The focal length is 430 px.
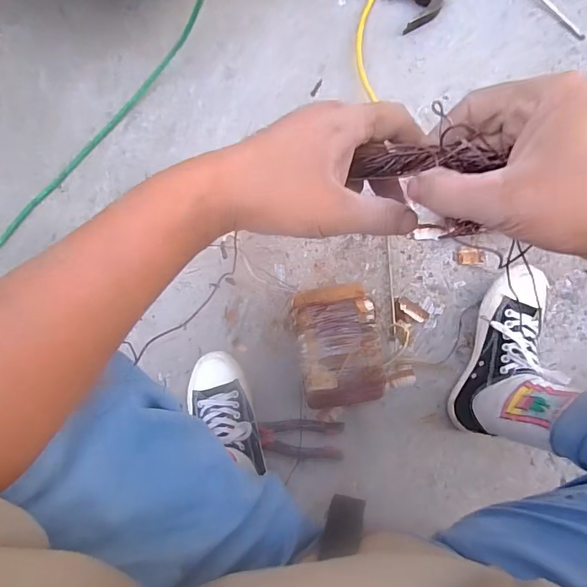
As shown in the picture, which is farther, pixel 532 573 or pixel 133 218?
pixel 532 573

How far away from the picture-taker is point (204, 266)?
0.692m

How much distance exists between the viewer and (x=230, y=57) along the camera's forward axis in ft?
2.350

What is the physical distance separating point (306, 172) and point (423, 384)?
51.4 centimetres

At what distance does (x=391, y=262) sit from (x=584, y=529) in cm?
42.6

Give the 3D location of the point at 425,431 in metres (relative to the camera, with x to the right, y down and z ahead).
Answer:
(0.203, 0.217, 0.648)

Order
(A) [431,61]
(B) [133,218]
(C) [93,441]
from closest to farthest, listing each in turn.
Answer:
(B) [133,218], (C) [93,441], (A) [431,61]

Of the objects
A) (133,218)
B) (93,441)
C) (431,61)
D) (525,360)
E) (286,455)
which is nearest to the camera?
(133,218)

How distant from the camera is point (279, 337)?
2.248ft

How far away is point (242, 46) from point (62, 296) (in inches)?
25.45

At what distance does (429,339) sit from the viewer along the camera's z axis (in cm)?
66.9

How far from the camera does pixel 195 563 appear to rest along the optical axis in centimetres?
29.7

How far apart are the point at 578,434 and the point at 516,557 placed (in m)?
0.161

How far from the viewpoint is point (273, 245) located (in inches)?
27.21

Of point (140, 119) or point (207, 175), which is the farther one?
point (140, 119)

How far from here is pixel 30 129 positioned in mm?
710

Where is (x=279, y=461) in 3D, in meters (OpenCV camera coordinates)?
(-0.021, 0.264, 0.645)

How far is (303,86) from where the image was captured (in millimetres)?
709

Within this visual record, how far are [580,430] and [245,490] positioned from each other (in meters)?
0.360

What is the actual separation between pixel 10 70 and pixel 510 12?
31.30 inches

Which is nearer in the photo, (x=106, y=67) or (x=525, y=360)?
(x=525, y=360)

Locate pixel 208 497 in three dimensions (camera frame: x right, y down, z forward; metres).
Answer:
(-0.067, 0.163, 0.328)

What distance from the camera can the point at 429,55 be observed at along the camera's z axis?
708 millimetres
